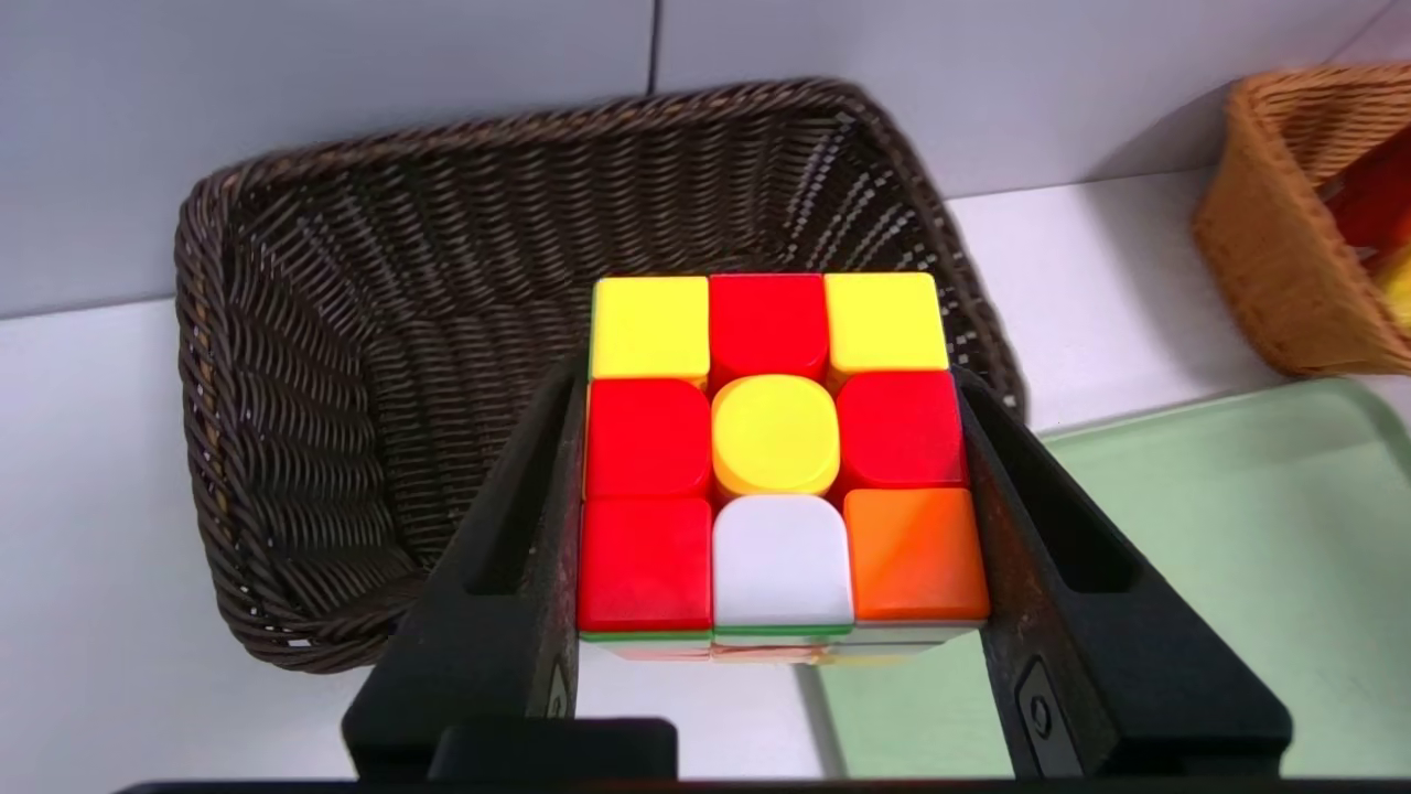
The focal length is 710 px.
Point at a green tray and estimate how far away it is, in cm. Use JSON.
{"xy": [1251, 483], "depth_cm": 39.3}
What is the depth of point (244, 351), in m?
0.254
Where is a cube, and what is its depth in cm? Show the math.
Position in the image: (648, 343)
Edge pixels: (592, 331), (708, 331)
Span in the image = 708 - 592 = 116 px
Real span ≈ 2.0 cm
Distance = focal length × real span / span in the image = 710 × 2.0 / 116 = 12.2 cm
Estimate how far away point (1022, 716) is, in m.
0.091
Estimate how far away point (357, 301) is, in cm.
33.6
